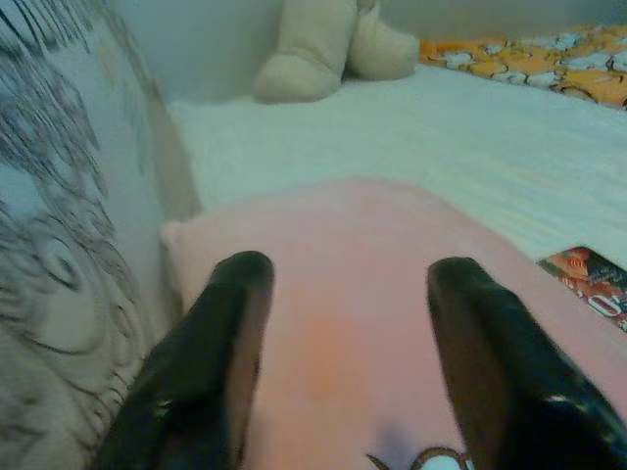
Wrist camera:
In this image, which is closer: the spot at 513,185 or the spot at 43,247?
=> the spot at 43,247
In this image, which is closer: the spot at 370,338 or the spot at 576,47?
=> the spot at 370,338
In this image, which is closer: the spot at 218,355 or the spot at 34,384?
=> the spot at 218,355
